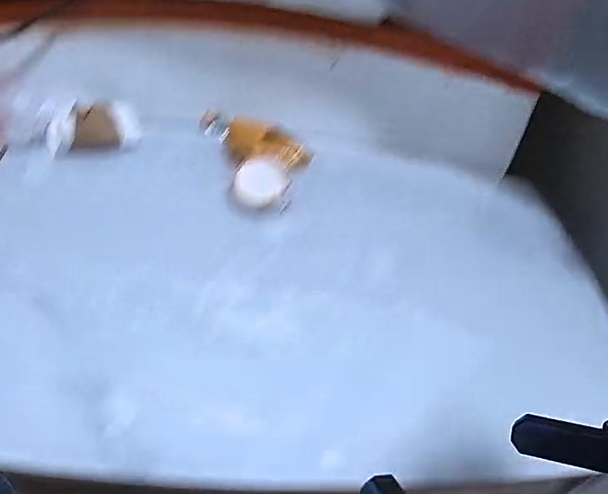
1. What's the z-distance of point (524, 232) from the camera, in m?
0.567 m
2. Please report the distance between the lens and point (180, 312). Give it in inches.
13.5 in
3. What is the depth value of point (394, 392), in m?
0.337 m
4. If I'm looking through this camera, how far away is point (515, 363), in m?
0.393 m
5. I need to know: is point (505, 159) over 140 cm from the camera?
No
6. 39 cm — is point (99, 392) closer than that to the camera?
Yes
